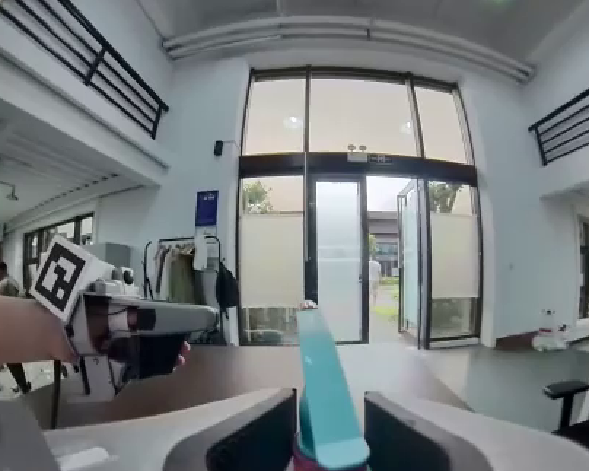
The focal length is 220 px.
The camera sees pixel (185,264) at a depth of 2.26 meters.
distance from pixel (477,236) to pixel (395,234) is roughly 1.23 meters
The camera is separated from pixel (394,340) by 2.76 meters.
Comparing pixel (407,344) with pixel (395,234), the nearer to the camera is pixel (407,344).
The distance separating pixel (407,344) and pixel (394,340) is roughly 0.23 meters.
